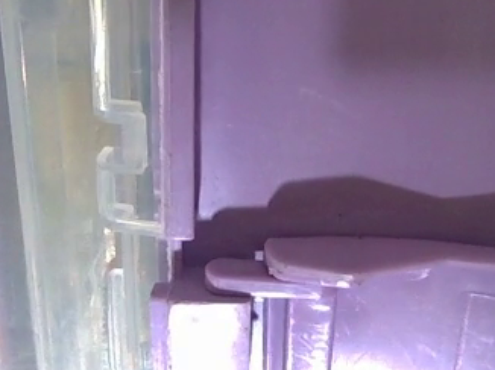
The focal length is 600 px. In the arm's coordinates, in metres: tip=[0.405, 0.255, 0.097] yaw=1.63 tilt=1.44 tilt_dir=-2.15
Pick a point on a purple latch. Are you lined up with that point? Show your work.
Purple latch: at (333, 351)
Where the gripper would land, going straight down: (273, 329)
Gap right in the image ≈ 0.001 m
Gap up in the image ≈ -0.003 m
Image right, in the arm's axes = (cos(yaw), sin(yaw)) = (cos(1.63), sin(1.63)) = (-0.059, 0.998)
Image up, in the arm's axes = (-sin(yaw), cos(yaw)) = (-0.998, -0.059)
Move = gap right · image right + gap up · image up = 0.001 · (-0.059, 0.998) + (-0.003) · (-0.998, -0.059) = (0.003, 0.001) m
Target = tip + move = (0.405, 0.255) + (0.003, 0.001) = (0.408, 0.256) m
Length of the move = √(0.003² + 0.001²) = 0.003 m
Lined up (within 0.02 m)? 0.003 < 0.02, so yes
